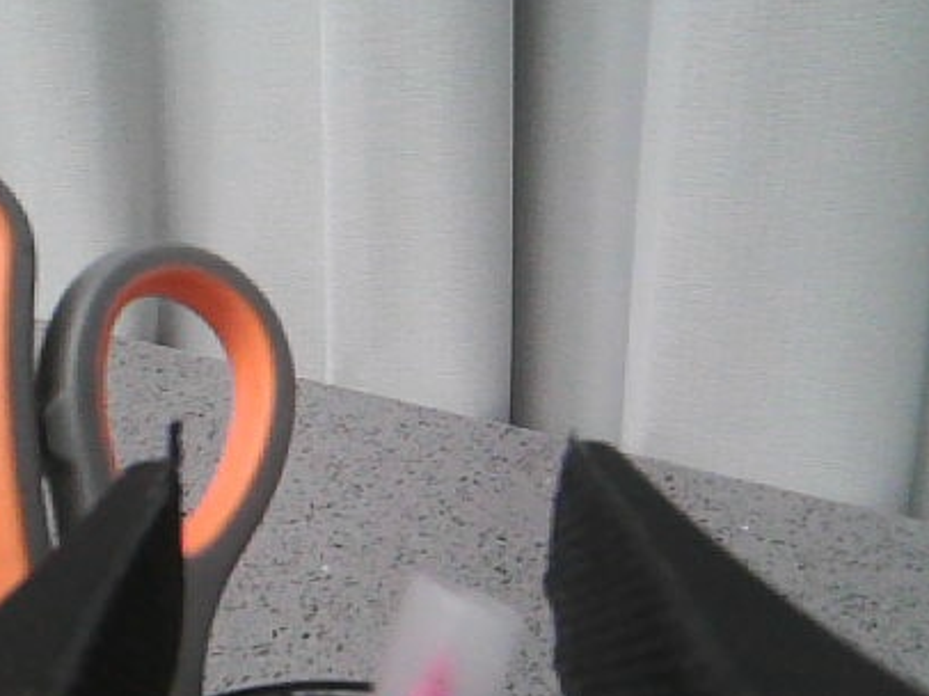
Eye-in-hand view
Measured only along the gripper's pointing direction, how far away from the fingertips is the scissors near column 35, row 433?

23 millimetres forward.

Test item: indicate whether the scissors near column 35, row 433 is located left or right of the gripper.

I'm going with left.

